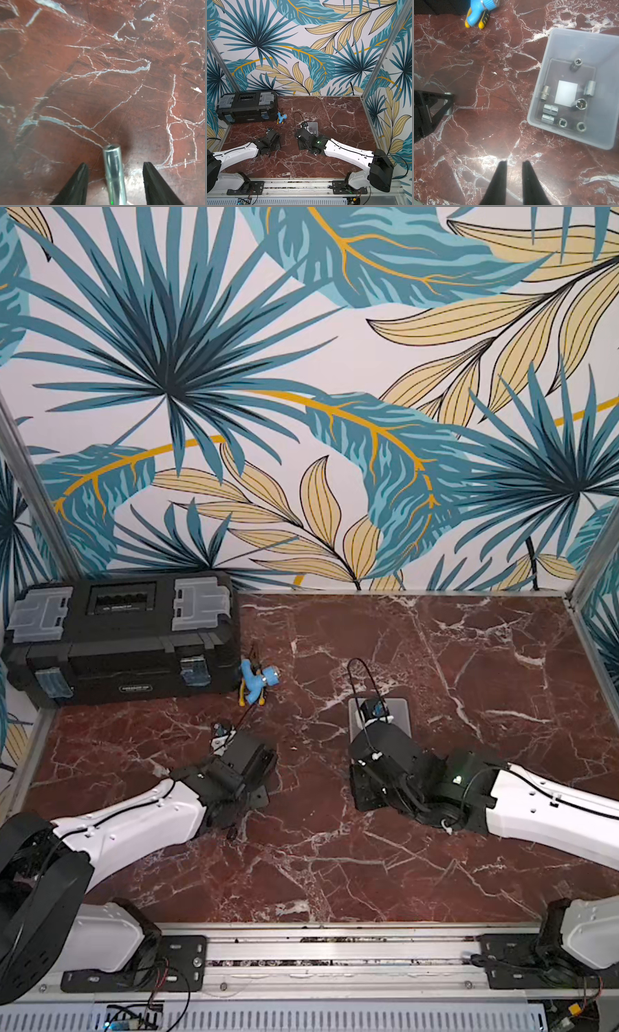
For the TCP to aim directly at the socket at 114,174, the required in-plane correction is 0.0 inches to the left and 0.4 inches down.
